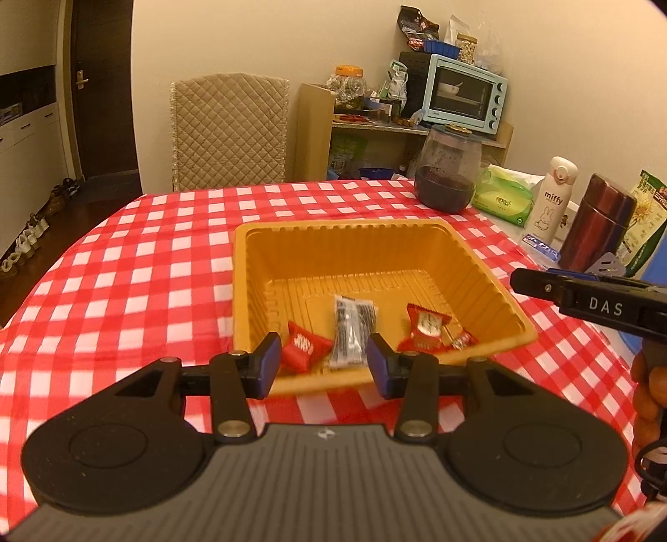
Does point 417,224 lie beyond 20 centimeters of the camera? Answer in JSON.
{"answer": true}
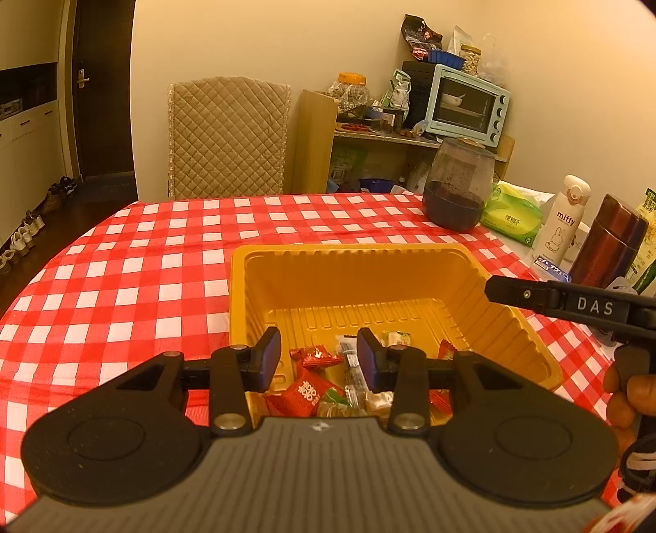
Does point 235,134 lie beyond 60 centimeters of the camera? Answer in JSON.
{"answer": true}
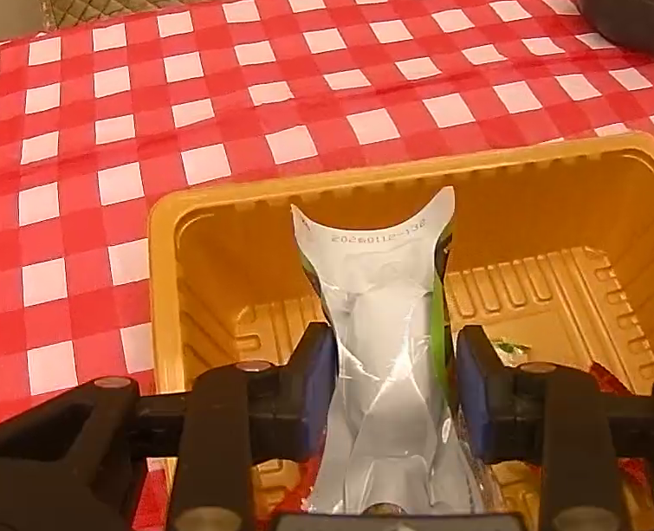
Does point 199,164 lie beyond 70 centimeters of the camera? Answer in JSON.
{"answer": false}
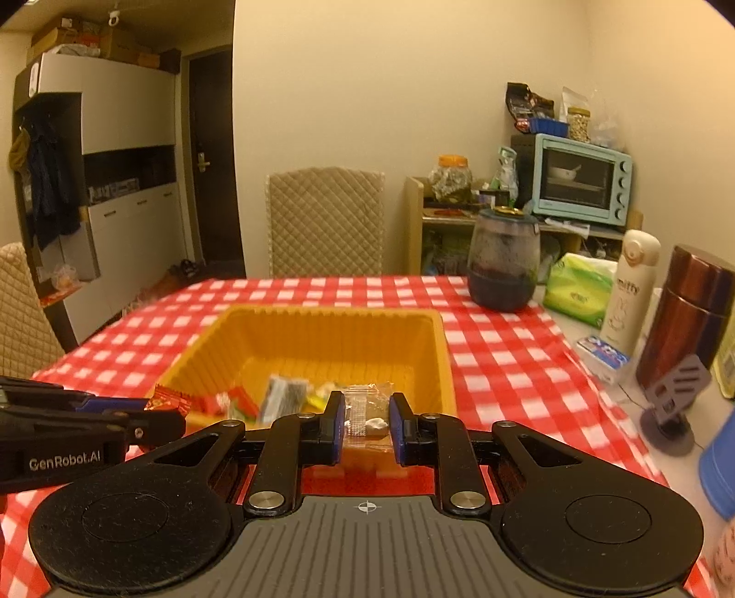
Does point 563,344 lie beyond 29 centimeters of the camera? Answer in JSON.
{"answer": true}
